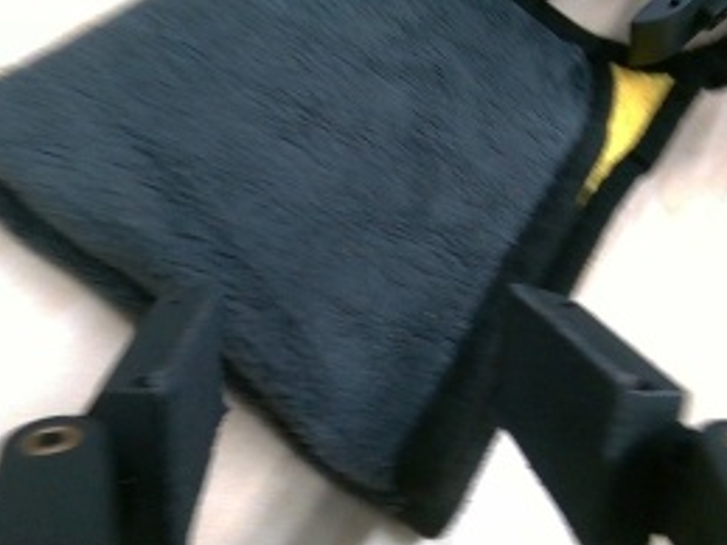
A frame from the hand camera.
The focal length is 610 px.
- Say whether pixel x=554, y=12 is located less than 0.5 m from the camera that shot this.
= Yes
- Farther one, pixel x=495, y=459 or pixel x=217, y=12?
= pixel x=217, y=12
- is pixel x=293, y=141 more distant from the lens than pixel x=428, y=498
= Yes
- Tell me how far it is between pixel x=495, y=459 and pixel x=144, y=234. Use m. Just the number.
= 0.098
